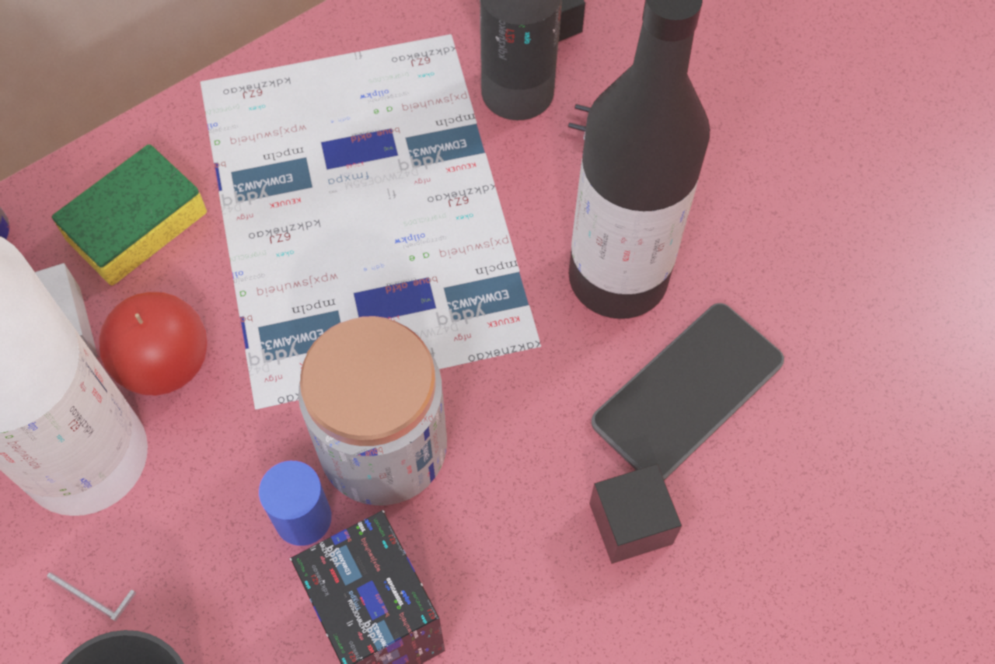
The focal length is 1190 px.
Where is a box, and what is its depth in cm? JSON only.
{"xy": [370, 596], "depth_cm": 68.8}
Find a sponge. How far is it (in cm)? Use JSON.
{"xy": [130, 214], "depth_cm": 87.6}
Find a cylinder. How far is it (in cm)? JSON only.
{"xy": [295, 503], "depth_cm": 75.2}
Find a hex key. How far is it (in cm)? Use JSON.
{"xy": [92, 600], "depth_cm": 78.1}
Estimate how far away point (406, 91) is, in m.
0.968
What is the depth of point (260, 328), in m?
0.873
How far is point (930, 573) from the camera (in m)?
0.796
